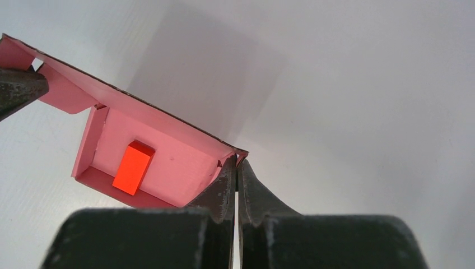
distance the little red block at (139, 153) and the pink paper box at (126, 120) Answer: 1.5 in
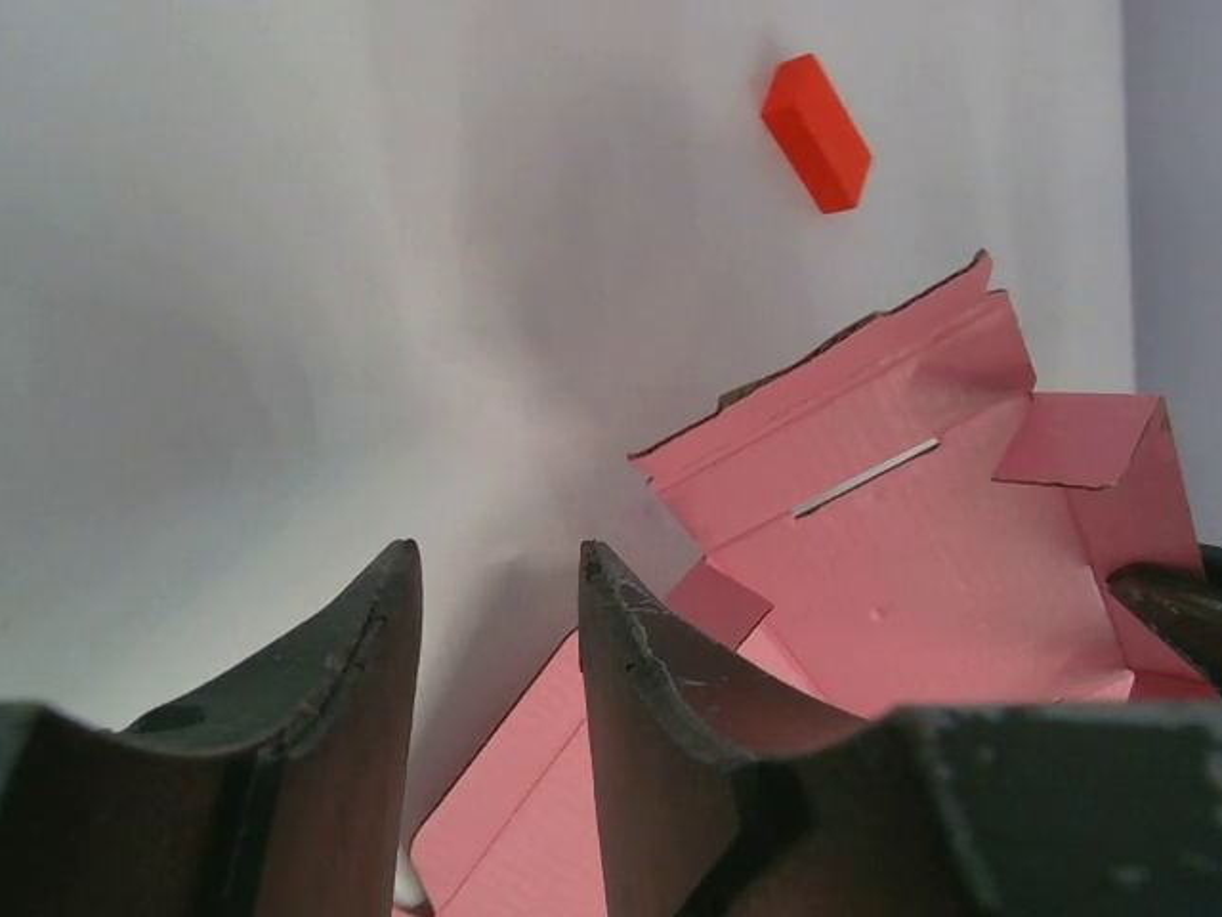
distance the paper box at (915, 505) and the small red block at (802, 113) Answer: 5.7 in
